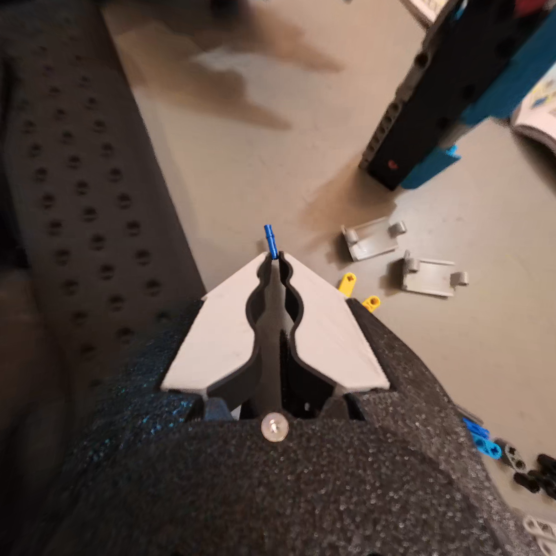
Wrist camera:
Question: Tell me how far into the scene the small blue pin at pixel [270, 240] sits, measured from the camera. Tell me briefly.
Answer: 15.5 centimetres.

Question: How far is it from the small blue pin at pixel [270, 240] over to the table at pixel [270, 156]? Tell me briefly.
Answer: It comes to 7.5 centimetres.

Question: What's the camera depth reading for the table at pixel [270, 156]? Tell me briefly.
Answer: 18.2 centimetres from the camera.

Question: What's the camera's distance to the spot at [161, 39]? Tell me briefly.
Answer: 20.6 centimetres, roughly.

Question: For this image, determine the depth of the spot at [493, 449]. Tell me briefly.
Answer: It's 13.7 centimetres away.

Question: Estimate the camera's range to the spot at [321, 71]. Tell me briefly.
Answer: I'd estimate 19.5 centimetres.

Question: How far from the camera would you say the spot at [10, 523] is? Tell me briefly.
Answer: Close to 11.9 centimetres.

